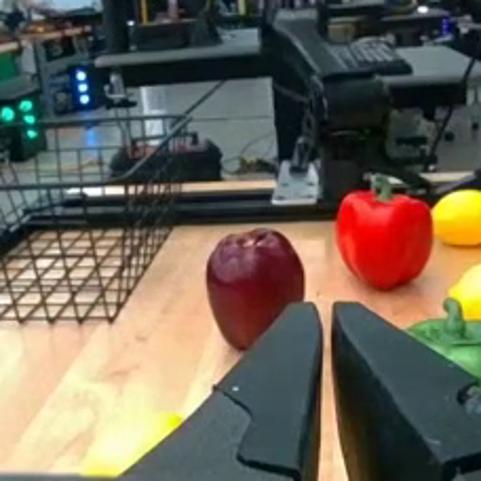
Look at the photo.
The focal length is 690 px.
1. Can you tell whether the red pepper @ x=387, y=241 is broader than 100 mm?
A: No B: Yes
A: No
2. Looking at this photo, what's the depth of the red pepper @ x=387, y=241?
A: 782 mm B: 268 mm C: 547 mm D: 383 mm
C: 547 mm
